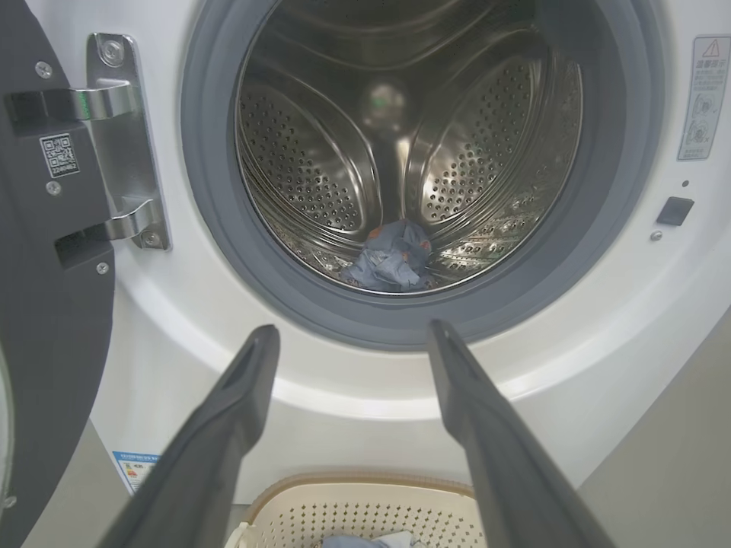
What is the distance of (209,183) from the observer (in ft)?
0.822

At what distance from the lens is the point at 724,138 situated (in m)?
0.246

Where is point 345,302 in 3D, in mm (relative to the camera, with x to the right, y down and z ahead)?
(-20, 27, 362)

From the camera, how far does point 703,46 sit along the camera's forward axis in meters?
0.213

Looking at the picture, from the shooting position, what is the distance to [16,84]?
155mm

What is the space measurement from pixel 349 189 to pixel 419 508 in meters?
0.440

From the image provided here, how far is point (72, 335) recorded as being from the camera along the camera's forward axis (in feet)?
0.716

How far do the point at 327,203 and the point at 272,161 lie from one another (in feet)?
0.340

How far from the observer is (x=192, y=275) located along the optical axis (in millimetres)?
292

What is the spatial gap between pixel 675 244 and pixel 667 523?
0.491 metres

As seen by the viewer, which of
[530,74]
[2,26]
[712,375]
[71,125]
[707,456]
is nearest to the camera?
[2,26]

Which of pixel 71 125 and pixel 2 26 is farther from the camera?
pixel 71 125

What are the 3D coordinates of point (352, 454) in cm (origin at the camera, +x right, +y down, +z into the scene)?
(-1.5, 19.4, 40.8)

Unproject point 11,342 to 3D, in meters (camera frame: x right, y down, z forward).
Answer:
(-0.178, 0.034, 0.181)

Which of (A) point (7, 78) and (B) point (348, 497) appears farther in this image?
(B) point (348, 497)

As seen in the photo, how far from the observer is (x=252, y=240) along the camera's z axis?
11.34 inches

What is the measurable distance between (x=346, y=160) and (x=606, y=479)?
0.636 m

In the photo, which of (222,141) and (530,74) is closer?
(222,141)

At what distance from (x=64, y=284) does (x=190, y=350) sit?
128 mm

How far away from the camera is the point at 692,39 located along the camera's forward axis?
211 millimetres

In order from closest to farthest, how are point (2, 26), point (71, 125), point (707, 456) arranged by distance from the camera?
1. point (2, 26)
2. point (71, 125)
3. point (707, 456)

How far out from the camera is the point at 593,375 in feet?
1.158

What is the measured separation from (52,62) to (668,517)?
0.838 m
